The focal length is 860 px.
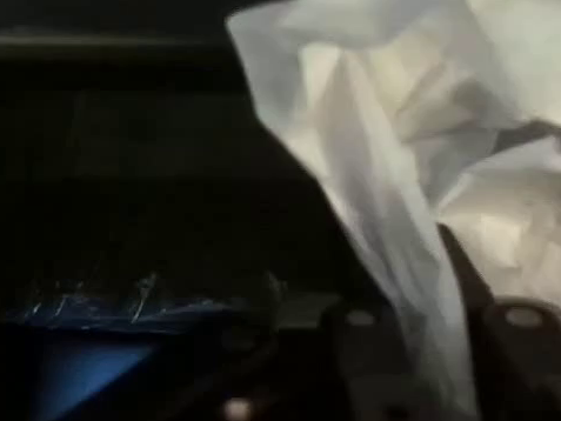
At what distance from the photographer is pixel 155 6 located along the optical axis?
140 millimetres

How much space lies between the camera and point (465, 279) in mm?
146

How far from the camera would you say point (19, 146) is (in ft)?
1.448

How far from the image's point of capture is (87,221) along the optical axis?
0.518 metres

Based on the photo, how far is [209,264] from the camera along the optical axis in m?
0.521

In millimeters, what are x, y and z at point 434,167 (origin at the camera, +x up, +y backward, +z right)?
(8, -153, 27)

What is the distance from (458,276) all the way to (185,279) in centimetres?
38.6

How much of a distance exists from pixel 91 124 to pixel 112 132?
14 millimetres

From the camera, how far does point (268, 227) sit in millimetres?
527

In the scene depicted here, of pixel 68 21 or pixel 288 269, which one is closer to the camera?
pixel 68 21

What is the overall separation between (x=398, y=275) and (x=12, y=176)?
34.9 centimetres

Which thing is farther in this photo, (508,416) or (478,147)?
(478,147)

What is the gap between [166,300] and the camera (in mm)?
526

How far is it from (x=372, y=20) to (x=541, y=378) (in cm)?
6.0

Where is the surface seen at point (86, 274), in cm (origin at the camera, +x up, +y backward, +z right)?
(-3.8, -51.2, -11.6)

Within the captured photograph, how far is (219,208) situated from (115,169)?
0.068m

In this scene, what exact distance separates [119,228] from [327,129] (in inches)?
15.72

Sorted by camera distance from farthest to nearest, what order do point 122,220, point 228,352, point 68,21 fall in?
point 122,220 > point 68,21 > point 228,352

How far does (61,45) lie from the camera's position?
140 millimetres

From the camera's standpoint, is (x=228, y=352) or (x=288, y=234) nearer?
(x=228, y=352)

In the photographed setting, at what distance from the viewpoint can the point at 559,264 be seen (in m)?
0.163

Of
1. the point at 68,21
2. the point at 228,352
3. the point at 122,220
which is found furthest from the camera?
the point at 122,220

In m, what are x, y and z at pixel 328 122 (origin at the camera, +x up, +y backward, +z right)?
(0.014, -0.136, 0.008)
